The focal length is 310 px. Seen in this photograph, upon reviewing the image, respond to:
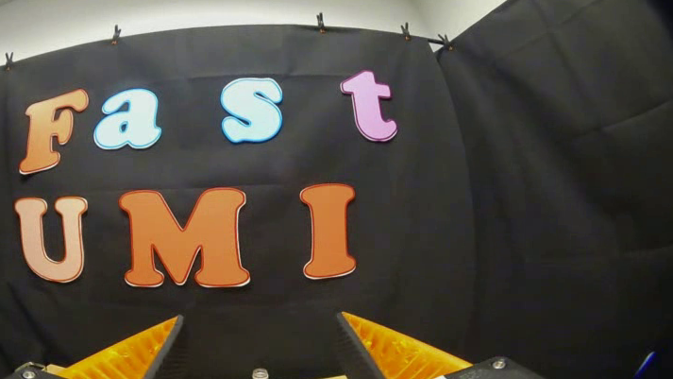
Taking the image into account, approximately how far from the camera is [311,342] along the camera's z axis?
826 millimetres

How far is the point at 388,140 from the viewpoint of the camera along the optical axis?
1.026 m

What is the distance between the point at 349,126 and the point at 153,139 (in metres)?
0.628

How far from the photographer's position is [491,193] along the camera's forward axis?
1.002 meters

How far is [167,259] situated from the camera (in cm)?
72.0

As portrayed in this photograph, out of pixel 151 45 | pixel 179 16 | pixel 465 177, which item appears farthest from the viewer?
pixel 179 16

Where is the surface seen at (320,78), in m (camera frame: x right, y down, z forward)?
(-0.039, -0.435, 1.000)

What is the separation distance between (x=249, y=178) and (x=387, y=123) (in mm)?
523

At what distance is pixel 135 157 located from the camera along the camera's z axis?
2.427 feet

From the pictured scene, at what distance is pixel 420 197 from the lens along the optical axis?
1.023 meters

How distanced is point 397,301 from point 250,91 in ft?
3.000

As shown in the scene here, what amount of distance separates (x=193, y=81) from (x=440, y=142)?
0.901 metres

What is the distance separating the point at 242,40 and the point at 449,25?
156.4 centimetres

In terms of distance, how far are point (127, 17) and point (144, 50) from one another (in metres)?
1.102

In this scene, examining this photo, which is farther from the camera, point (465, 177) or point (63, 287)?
point (465, 177)

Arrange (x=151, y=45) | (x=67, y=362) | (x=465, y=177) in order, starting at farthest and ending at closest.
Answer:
(x=465, y=177), (x=151, y=45), (x=67, y=362)

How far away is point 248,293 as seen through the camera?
788 millimetres

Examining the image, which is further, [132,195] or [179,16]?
[179,16]

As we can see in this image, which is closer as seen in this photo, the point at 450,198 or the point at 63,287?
the point at 63,287

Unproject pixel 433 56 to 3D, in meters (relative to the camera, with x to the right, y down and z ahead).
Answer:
(0.472, -0.652, 1.195)

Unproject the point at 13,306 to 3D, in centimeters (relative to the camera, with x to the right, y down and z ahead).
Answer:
(-101.6, 47.1, 48.5)

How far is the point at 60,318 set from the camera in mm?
556

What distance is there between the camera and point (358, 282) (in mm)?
905
